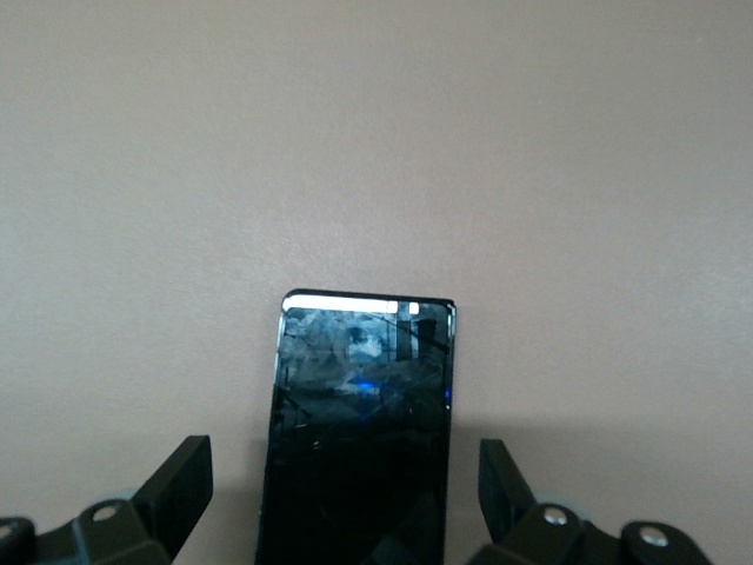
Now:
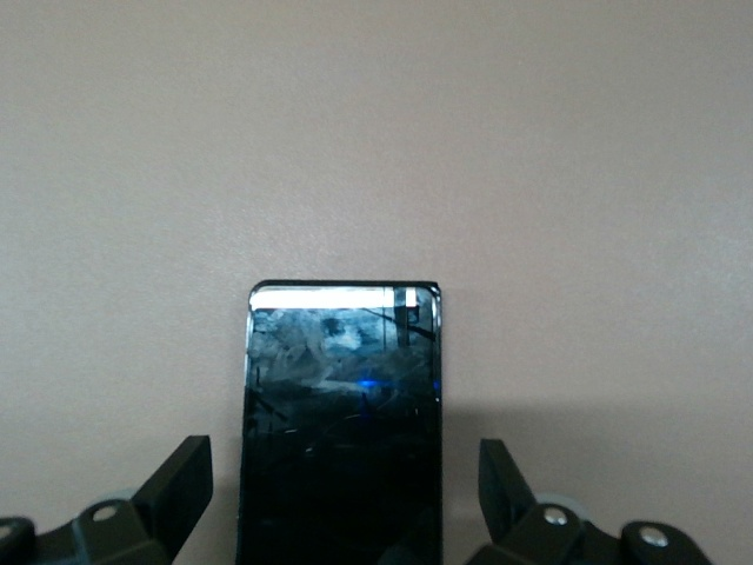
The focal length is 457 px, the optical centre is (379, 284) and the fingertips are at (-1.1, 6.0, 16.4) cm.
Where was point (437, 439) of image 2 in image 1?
[445, 443]
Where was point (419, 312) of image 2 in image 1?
[436, 326]
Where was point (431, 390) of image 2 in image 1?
[442, 397]
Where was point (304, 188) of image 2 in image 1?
[335, 206]
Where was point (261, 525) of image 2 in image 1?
[282, 511]
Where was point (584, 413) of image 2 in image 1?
[580, 428]
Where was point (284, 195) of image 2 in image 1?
[317, 212]
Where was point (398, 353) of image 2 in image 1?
[414, 363]
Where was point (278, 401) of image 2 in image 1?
[303, 400]
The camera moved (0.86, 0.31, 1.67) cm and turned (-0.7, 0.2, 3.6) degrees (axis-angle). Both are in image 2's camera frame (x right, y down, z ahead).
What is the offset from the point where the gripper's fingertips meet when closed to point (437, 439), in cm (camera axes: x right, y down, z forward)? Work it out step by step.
Match in image 1: (445, 443)
Lens distortion: small
Without the rotation = (445, 443) rotated by (0.7, -0.2, -3.6) degrees = (453, 432)
Shift in x = 453 - 437 = 16 px
Pixels from centre = 453 - 379 = 74 px
Depth = (focal length * move right - pixels from centre * move ahead) / shift = (457 * 0.86 - 74 * 1.67) / 16 = (393.02 - 123.58) / 16 = 269.44 / 16 = 16.8 cm
Right of the camera = (x - centre x) * depth / focal length = (437 - 379) * 16.8 / 457 = 2.1 cm
Down from the camera = (y - centre y) * depth / focal length = (439 - 284) * 16.8 / 457 = 5.7 cm
Offset = (right, down, depth) - fingertips = (2.1, 5.7, 16.8) - (-1.1, 6.0, 16.4) = (3.2, -0.3, 0.4) cm
Would closing now pinch that exact spot? maybe
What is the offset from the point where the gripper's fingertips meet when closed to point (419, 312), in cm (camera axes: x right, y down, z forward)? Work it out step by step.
Match in image 1: (436, 326)
Lens distortion: small
Without the rotation = (436, 326) rotated by (0.7, -0.2, -3.6) degrees = (437, 317)
Shift in x = 437 - 419 = 18 px
Pixels from centre = 437 - 379 = 58 px
Depth = (focal length * move right - pixels from centre * move ahead) / shift = (457 * 0.86 - 58 * 1.67) / 18 = (393.02 - 96.86) / 18 = 296.16 / 18 = 16.5 cm
Right of the camera = (x - centre x) * depth / focal length = (419 - 379) * 16.5 / 457 = 1.4 cm
Down from the camera = (y - centre y) * depth / focal length = (312 - 284) * 16.5 / 457 = 1.0 cm
Offset = (right, down, depth) - fingertips = (1.4, 1.0, 16.5) - (-1.1, 6.0, 16.4) = (2.5, -5.0, 0.1) cm
Would closing now pinch that exact spot? no
